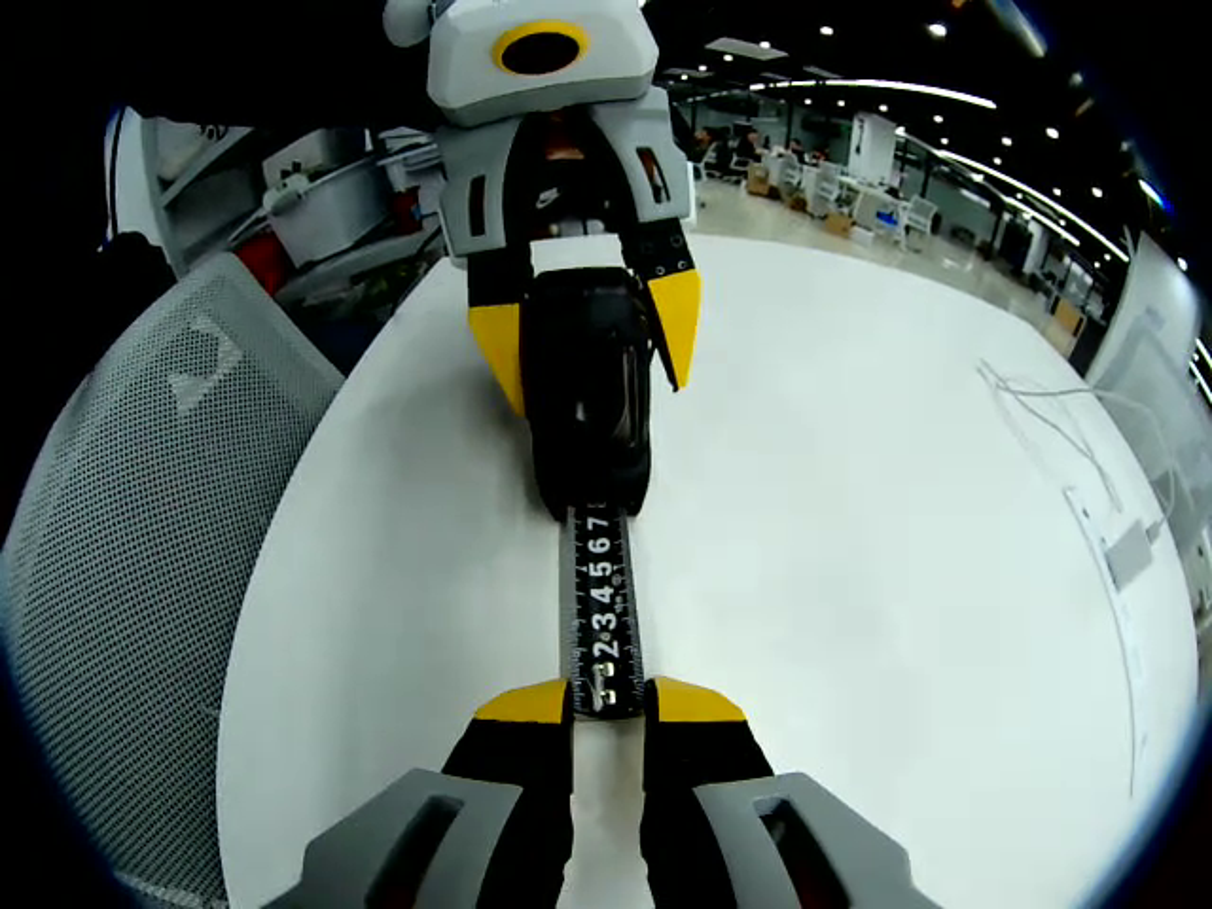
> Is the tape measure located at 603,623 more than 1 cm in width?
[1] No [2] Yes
[2] Yes
